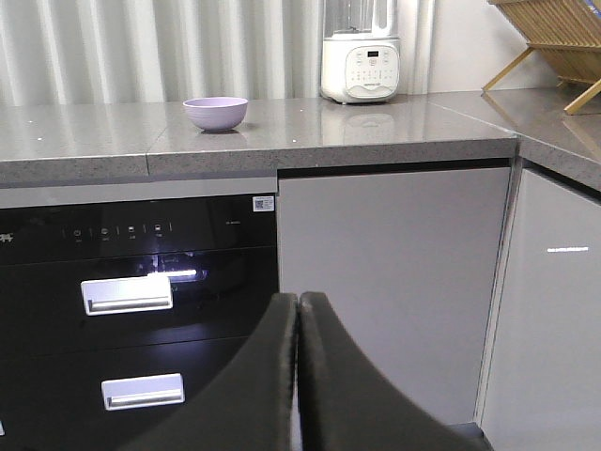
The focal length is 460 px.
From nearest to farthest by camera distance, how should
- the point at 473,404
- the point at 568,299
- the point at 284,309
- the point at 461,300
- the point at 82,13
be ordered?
the point at 284,309, the point at 568,299, the point at 461,300, the point at 473,404, the point at 82,13

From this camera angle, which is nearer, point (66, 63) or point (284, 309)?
point (284, 309)

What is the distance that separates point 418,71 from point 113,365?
3.635ft

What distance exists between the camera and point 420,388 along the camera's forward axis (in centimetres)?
111.3

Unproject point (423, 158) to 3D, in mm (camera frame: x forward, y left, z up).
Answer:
(867, -230, 97)

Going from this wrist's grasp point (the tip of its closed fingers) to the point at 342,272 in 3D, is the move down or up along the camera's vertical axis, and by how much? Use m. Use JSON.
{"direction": "down", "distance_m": 0.097}

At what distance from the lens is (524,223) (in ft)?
2.938

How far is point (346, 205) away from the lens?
35.29 inches

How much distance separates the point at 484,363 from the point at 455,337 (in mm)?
105

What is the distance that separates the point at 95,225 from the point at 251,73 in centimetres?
70.2

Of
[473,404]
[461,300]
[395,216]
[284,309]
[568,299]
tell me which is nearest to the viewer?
[284,309]

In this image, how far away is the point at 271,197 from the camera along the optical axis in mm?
877

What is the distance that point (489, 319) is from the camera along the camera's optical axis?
1041mm

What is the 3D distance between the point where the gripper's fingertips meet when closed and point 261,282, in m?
0.839

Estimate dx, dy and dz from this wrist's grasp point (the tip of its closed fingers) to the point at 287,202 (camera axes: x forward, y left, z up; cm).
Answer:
(75.9, 2.3, 4.5)

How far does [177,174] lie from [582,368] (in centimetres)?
74.5

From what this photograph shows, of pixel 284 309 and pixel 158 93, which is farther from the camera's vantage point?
pixel 158 93

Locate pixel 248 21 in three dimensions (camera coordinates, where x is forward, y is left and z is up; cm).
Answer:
(130.3, 14.4, 52.6)

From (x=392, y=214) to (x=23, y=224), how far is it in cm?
67.9

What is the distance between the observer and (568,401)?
2.609ft

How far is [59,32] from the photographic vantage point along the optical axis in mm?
1305

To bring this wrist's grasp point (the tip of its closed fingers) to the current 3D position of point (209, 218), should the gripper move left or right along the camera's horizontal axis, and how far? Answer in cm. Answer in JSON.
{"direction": "left", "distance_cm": 17.0}

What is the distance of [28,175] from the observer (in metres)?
0.790

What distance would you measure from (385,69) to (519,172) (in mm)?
458

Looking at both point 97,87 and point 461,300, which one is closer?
point 461,300

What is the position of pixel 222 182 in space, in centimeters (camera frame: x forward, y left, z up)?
(85.4, 14.3, 5.0)

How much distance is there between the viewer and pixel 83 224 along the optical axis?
2.781 feet
